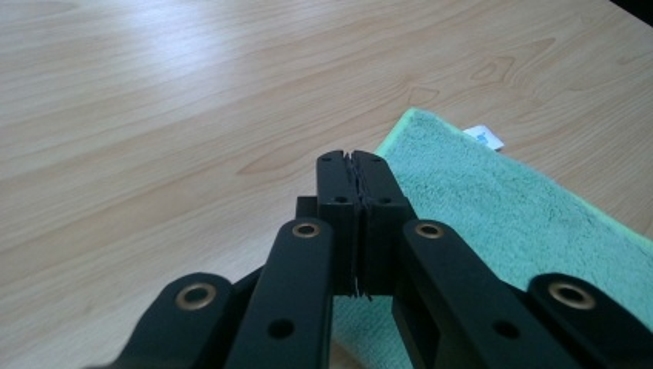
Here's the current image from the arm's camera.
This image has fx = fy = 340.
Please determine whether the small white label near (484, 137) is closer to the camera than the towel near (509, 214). No.
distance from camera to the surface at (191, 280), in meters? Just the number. 0.06
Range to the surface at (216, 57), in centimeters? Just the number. 22
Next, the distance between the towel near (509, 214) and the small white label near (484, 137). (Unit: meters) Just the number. 0.06
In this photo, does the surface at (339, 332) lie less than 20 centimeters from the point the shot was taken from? Yes.
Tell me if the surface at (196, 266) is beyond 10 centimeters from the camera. Yes.
